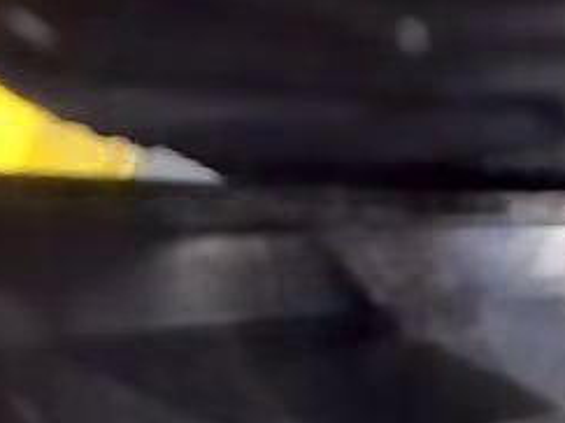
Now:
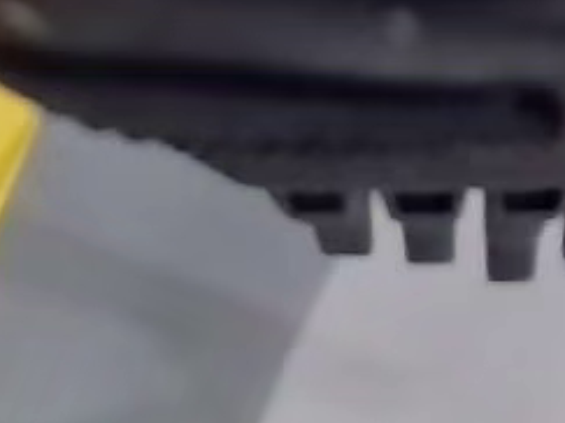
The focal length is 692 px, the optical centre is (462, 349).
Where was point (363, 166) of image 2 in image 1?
on the gripper
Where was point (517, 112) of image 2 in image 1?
on the gripper
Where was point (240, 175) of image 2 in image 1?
on the gripper
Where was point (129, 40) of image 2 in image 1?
on the gripper
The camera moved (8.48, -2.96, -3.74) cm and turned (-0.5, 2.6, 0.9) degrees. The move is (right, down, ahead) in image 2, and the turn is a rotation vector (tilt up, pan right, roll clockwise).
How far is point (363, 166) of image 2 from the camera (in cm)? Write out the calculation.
Same point in image 1: it moves with the camera, so can't triangulate
Depth ≈ 6.9 cm
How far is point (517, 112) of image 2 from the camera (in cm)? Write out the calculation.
Same point in image 1: it moves with the camera, so can't triangulate
Depth ≈ 5.6 cm
